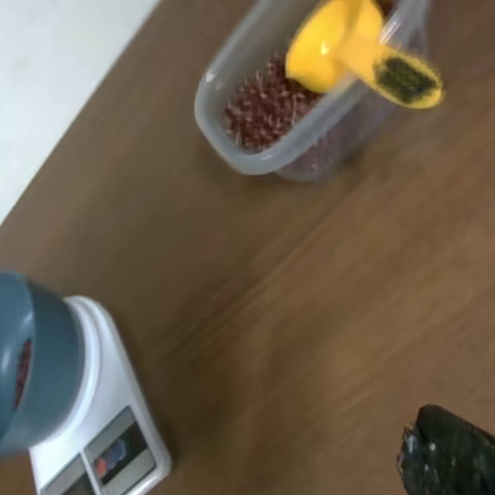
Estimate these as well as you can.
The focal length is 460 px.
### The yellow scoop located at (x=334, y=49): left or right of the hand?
Right for the yellow scoop located at (x=334, y=49).

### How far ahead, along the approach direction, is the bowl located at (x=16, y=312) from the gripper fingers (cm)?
Approx. 33.3 centimeters.

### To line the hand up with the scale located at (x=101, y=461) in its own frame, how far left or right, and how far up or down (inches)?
Shift 3.1 inches to the left and 9.9 inches down.

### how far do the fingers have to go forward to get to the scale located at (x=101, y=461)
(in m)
0.210 meters ahead.

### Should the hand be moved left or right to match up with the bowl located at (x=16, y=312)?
Left.

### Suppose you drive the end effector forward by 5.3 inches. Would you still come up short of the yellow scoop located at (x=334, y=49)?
yep

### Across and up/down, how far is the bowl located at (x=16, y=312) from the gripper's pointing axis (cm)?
The sideways and vertical offset from the gripper's axis to the bowl located at (x=16, y=312) is 18.4 centimeters to the left and 17.9 centimeters down.

